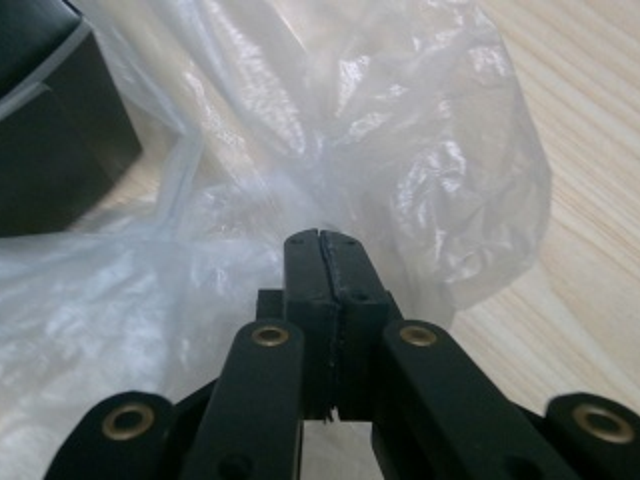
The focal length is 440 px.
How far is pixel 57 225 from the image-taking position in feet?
0.315

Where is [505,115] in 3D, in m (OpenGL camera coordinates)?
(0.060, 0.041, -0.147)

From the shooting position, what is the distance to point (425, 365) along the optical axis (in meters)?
0.065

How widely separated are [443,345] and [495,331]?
0.073 metres

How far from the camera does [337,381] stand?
0.077m

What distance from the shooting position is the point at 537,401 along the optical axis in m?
0.132

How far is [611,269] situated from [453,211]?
65 millimetres

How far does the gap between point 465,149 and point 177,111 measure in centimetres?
8.1

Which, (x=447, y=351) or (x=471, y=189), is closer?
(x=447, y=351)

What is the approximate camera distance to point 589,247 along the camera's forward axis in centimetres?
14.6

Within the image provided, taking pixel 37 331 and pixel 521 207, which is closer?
pixel 37 331

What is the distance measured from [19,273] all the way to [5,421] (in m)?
0.031

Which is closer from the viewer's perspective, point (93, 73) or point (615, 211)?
point (93, 73)

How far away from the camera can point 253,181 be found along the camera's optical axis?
0.367 ft

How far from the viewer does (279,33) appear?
5.07 inches

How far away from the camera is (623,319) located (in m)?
0.143

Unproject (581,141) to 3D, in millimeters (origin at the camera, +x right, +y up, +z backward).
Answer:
(88, 33, -154)

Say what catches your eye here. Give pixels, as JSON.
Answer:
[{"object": "film", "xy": [377, 111]}]
